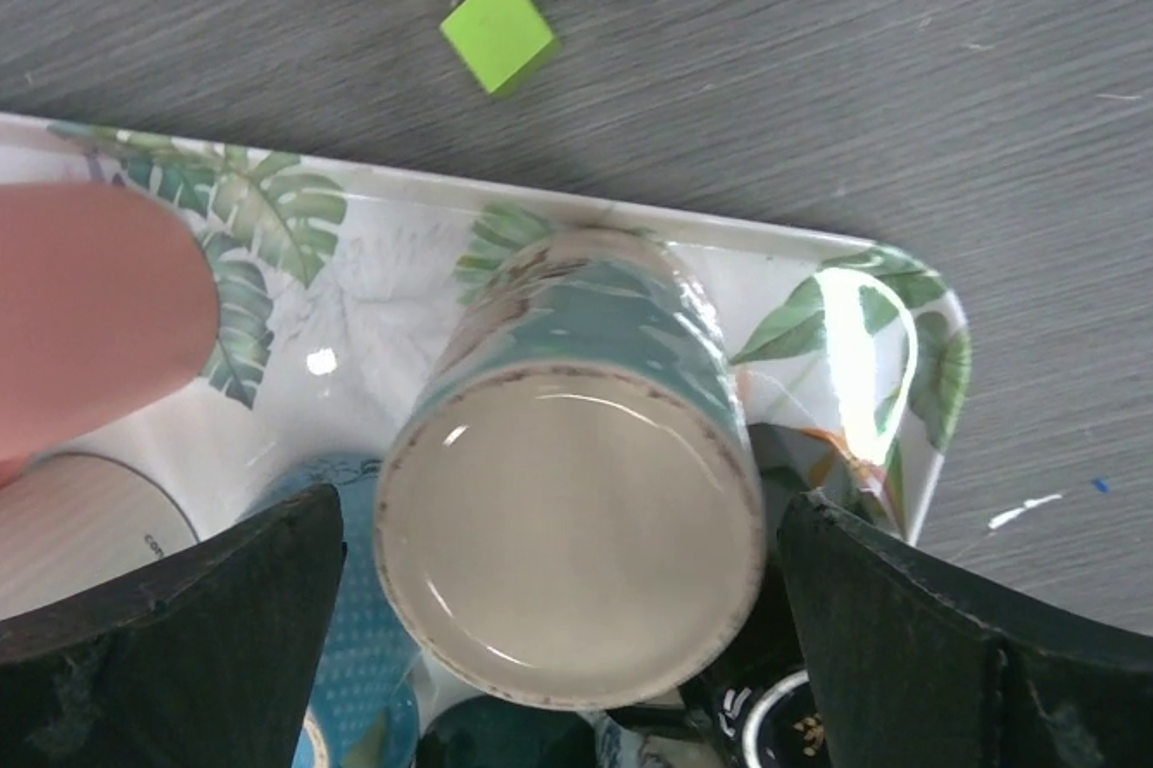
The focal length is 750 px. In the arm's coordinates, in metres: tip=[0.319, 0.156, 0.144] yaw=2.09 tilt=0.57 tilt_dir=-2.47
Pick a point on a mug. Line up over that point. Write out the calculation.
Mug: pixel (37, 292)
Where the gripper would land: (559, 508)
Offset right in the image ≈ -0.146 m
Offset up in the image ≈ 0.034 m
Image right, in the arm's axes = (cos(yaw), sin(yaw)) = (cos(2.09), sin(2.09)) = (-0.496, 0.868)
Image up, in the arm's axes = (-sin(yaw), cos(yaw)) = (-0.868, -0.496)
Move = offset right * image right + offset up * image up = -0.146 * (-0.496, 0.868) + 0.034 * (-0.868, -0.496) = (0.043, -0.144) m
Goal = tip + move = (0.319, 0.156) + (0.043, -0.144) = (0.362, 0.012) m
Distance to move = sqrt(0.043^2 + (-0.144)^2) = 0.150 m
Lined up before moving (within 0.02 m)? 0.150 >= 0.02, so no
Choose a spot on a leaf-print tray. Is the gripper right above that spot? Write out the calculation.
Leaf-print tray: pixel (356, 249)
Where the gripper would land: (559, 508)
Offset right in the image ≈ -0.085 m
Offset up in the image ≈ 0.039 m
Image right, in the arm's axes = (cos(yaw), sin(yaw)) = (cos(2.09), sin(2.09)) = (-0.496, 0.868)
Image up, in the arm's axes = (-sin(yaw), cos(yaw)) = (-0.868, -0.496)
Move = offset right * image right + offset up * image up = -0.085 * (-0.496, 0.868) + 0.039 * (-0.868, -0.496) = (0.008, -0.093) m
Goal = tip + move = (0.319, 0.156) + (0.008, -0.093) = (0.327, 0.063) m
Distance to move = sqrt(0.008^2 + (-0.093)^2) = 0.093 m
Lined up (within 0.02 m)? 0.093 >= 0.02, so no
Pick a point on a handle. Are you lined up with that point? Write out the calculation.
Handle: pixel (403, 736)
Where the gripper would land: (559, 508)
Offset right in the image ≈ -0.069 m
Offset up in the image ≈ -0.138 m
Image right, in the arm's axes = (cos(yaw), sin(yaw)) = (cos(2.09), sin(2.09)) = (-0.496, 0.868)
Image up, in the arm's axes = (-sin(yaw), cos(yaw)) = (-0.868, -0.496)
Move = offset right * image right + offset up * image up = -0.069 * (-0.496, 0.868) + (-0.138) * (-0.868, -0.496) = (0.154, 0.009) m
Goal = tip + move = (0.319, 0.156) + (0.154, 0.009) = (0.473, 0.165) m
Distance to move = sqrt(0.154^2 + 0.009^2) = 0.154 m
Lined up (within 0.02 m)? 0.154 >= 0.02, so no
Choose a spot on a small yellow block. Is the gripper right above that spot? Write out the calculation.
Small yellow block: pixel (499, 33)
Where the gripper would land: (559, 508)
Offset right in the image ≈ -0.028 m
Offset up in the image ≈ 0.104 m
Image right, in the arm's axes = (cos(yaw), sin(yaw)) = (cos(2.09), sin(2.09)) = (-0.496, 0.868)
Image up, in the arm's axes = (-sin(yaw), cos(yaw)) = (-0.868, -0.496)
Move = offset right * image right + offset up * image up = -0.028 * (-0.496, 0.868) + 0.104 * (-0.868, -0.496) = (-0.076, -0.076) m
Goal = tip + move = (0.319, 0.156) + (-0.076, -0.076) = (0.243, 0.080) m
Distance to move = sqrt((-0.076)^2 + (-0.076)^2) = 0.107 m
Lined up (within 0.02 m)? 0.107 >= 0.02, so no
